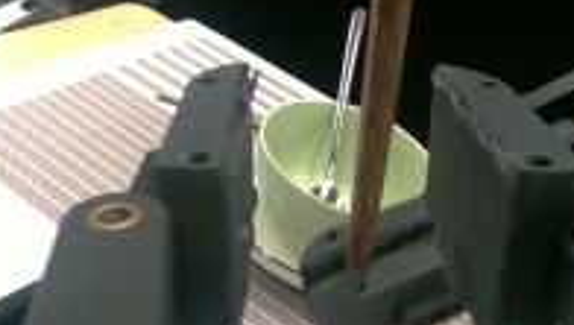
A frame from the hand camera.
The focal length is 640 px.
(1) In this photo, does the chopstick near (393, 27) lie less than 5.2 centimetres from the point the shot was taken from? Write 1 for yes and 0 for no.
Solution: 0
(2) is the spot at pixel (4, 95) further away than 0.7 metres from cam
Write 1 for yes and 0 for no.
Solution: 0
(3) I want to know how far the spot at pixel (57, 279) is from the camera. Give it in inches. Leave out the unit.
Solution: 2.6
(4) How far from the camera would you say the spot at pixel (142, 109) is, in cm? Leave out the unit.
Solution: 49.9
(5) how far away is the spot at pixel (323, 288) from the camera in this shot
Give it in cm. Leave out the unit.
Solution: 15.0
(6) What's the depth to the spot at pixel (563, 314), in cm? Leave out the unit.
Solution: 8.1
